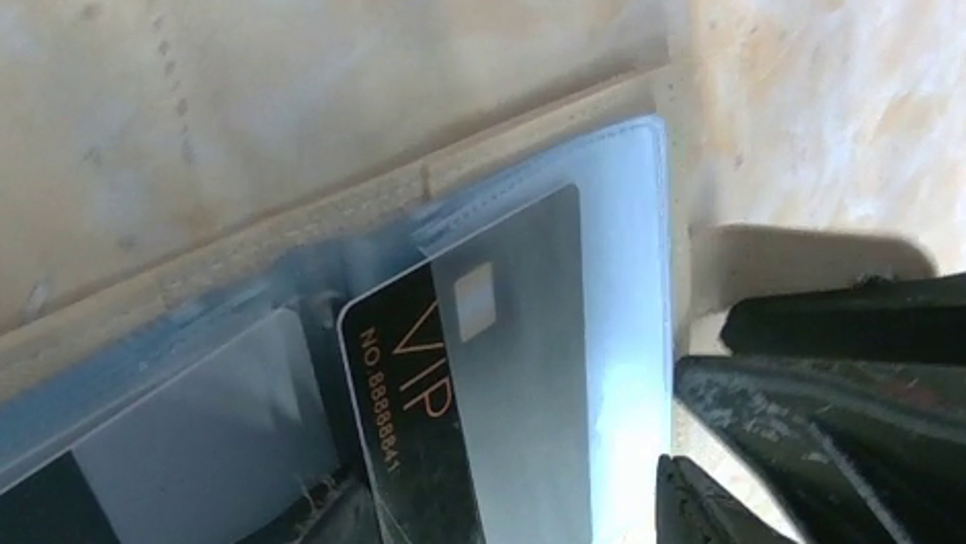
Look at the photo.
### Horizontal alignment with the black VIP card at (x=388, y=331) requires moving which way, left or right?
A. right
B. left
B

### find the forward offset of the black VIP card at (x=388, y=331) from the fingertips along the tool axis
0.7 cm.

